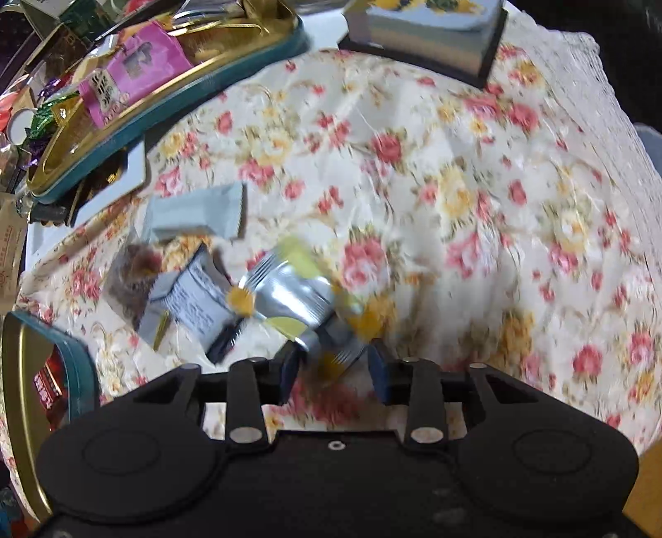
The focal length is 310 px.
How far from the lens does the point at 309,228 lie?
181mm

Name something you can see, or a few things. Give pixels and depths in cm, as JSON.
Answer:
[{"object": "floral counter cloth", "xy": [476, 186], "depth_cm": 16.8}, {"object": "white printed packet", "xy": [193, 300], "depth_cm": 15.9}, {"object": "silver-and-yellow snack packet", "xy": [296, 300], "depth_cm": 15.2}, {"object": "pale grey bar wrapper", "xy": [199, 213], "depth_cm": 17.7}]

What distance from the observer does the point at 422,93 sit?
7.41 inches

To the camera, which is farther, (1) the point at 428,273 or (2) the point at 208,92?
(2) the point at 208,92

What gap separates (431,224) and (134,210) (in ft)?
0.72

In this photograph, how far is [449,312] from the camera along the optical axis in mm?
159

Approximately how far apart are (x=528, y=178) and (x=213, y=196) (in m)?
0.20

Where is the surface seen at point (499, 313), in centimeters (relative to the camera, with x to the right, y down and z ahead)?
(8.9, 2.3, 15.4)

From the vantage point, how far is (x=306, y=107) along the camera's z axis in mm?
193

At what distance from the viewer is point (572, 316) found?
0.485 feet

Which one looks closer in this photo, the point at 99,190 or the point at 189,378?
the point at 189,378

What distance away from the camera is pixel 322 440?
0.190ft

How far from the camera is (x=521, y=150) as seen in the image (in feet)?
0.56

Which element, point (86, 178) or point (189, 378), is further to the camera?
point (86, 178)

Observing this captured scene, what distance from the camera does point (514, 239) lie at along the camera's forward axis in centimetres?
16.2

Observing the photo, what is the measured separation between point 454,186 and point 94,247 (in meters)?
0.29

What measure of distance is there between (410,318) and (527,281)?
7.4 cm

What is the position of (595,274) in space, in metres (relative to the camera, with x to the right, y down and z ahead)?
(0.165, 0.002, 0.148)
